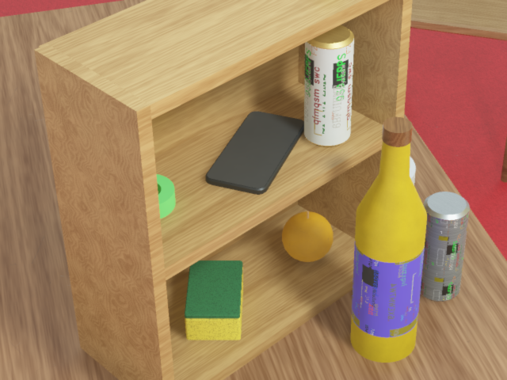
What distance separates the phone seen at (256, 153) from the camera?
A. 182 cm B. 125 cm C. 264 cm
=> B
What distance separates the can seen at (444, 245) from the camera?
A. 131 cm B. 79 cm C. 359 cm D. 217 cm
=> A
What distance separates the bottle seen at (388, 254) from the camera?
A. 301 cm B. 119 cm C. 189 cm D. 479 cm
=> B
What distance separates the point at (150, 251) from the camera?
A. 161 cm B. 108 cm
=> B
What distance separates the point at (271, 4) from the camera?
A. 114 cm B. 64 cm C. 36 cm
=> A
